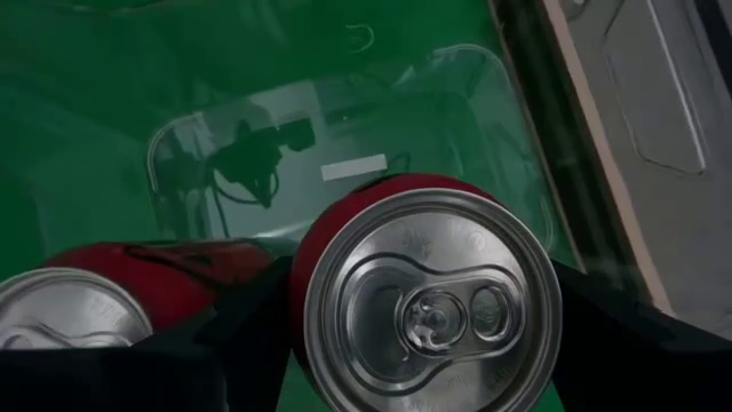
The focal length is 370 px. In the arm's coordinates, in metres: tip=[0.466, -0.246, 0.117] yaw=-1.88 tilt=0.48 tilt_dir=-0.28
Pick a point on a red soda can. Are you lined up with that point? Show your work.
Red soda can: pixel (429, 302)
Spot straight below the gripper: (405, 269)
Offset right in the image ≈ 0.003 m
Offset up in the image ≈ -0.005 m
Image right, in the arm's axes = (cos(yaw), sin(yaw)) = (cos(-1.88), sin(-1.88)) = (-0.304, -0.953)
Image up, in the arm's axes = (-sin(yaw), cos(yaw)) = (0.953, -0.304)
Move = offset right × image right + offset up × image up = 0.003 × (-0.304, -0.953) + (-0.005) × (0.953, -0.304) = (-0.006, -0.001) m
New position = tip + move = (0.466, -0.246) + (-0.006, -0.001) = (0.460, -0.247) m
Distance to move = √((-0.006)² + (-0.001)²) = 0.006 m
Lined up (within 0.02 m)? 0.006 < 0.02, so yes
